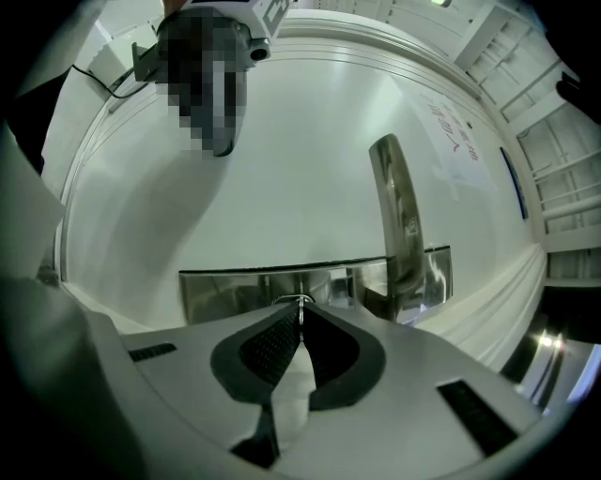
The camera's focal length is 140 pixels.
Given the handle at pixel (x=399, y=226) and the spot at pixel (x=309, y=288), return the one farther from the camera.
The spot at pixel (x=309, y=288)
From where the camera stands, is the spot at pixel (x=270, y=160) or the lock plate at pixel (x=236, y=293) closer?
The lock plate at pixel (x=236, y=293)
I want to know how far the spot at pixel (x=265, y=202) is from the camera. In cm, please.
14 centimetres
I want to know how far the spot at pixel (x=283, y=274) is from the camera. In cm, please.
12 centimetres
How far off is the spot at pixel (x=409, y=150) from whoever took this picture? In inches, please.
6 inches
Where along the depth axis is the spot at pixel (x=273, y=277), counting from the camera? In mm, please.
121 millimetres
